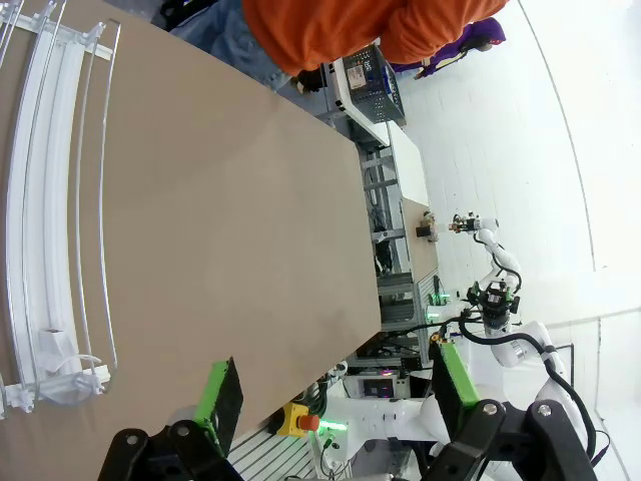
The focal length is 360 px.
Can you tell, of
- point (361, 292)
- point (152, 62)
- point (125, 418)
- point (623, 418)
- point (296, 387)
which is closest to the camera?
point (125, 418)

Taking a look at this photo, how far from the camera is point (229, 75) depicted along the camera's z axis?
1.818 ft

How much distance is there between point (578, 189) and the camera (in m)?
3.67

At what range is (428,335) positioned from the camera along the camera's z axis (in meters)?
2.58

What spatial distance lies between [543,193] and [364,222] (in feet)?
12.68

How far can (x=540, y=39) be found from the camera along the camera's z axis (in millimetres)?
3797

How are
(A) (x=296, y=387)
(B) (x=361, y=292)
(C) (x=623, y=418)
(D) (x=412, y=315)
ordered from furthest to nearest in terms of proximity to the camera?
(C) (x=623, y=418) > (D) (x=412, y=315) > (B) (x=361, y=292) > (A) (x=296, y=387)

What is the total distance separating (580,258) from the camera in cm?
366.6

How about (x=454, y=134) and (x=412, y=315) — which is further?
(x=454, y=134)

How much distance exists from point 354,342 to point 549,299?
3.98m

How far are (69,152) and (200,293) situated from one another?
24.4 centimetres

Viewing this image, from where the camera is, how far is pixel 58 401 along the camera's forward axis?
0.25 meters

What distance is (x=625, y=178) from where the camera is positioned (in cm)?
334.4

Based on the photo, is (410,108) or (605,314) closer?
(605,314)

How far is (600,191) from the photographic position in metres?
3.53

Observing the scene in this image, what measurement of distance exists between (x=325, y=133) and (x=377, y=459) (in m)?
3.44

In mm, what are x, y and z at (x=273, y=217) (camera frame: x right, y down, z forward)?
(-96, -74, 640)

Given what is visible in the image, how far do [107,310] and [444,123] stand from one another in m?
4.93

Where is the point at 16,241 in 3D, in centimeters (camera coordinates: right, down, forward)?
(-27.3, -1.6, 23.4)

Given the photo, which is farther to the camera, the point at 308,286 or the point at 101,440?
the point at 308,286

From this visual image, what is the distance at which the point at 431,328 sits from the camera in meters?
2.60

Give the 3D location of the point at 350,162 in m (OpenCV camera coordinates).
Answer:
(0.069, -0.293, 1.071)

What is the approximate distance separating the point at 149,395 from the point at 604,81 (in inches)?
217.79
